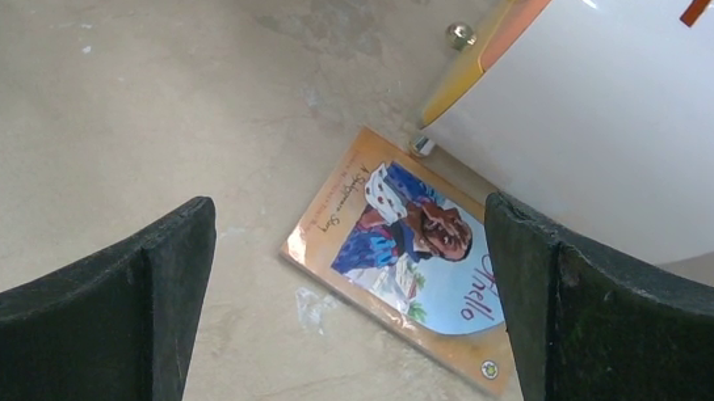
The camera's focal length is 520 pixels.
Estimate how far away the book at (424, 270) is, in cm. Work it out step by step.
Physical span ≈ 12.9 cm
Edges: (386, 327), (472, 199)
Span in pixels = √((472 - 386)² + (327 - 199)²) = 154 px
Distance = focal length · physical span / span in pixels = 520 · 12.9 / 154 = 43.6 cm
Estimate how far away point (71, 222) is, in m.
0.365
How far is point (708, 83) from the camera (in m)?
0.243
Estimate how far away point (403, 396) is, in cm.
37.7
